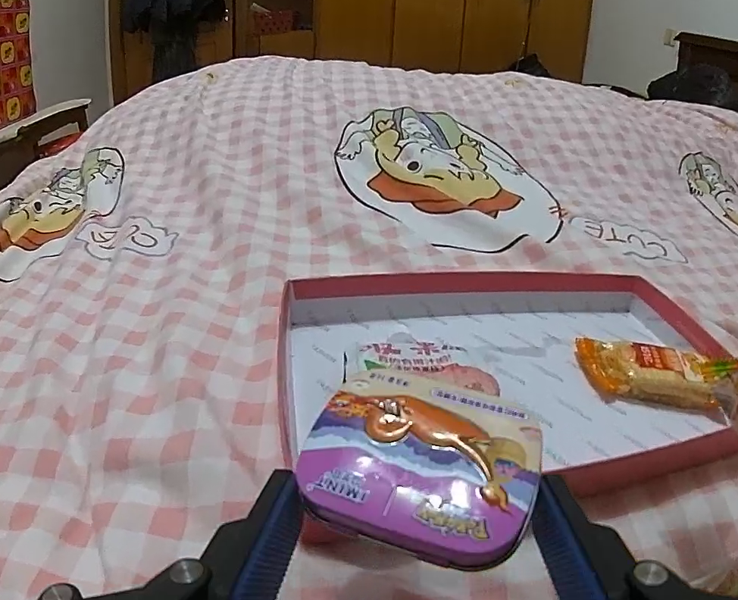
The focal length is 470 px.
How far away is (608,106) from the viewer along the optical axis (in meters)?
0.725

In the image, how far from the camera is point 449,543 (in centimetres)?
8.8

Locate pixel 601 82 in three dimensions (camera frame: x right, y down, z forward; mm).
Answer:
(1333, -1356, 2313)

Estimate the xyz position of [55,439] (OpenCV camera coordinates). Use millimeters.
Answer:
(-178, 70, 208)

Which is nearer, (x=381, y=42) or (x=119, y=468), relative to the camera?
(x=119, y=468)

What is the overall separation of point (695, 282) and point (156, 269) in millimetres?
526

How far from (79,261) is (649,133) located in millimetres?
879

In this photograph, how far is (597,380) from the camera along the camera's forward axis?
25.8cm

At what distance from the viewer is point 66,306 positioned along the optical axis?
1.054 feet

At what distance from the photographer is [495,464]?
0.101m

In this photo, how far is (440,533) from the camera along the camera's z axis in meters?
0.090

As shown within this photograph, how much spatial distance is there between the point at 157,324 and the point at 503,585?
0.263m

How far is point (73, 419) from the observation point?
0.226 meters

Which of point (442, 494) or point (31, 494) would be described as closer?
point (442, 494)

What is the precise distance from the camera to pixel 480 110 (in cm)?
67.5

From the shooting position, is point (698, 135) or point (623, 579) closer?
point (623, 579)

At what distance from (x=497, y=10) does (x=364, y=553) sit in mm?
2853

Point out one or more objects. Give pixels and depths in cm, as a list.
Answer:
- purple mint tin [423,473]: 10.1 cm
- red tray [646,457]: 17.9 cm
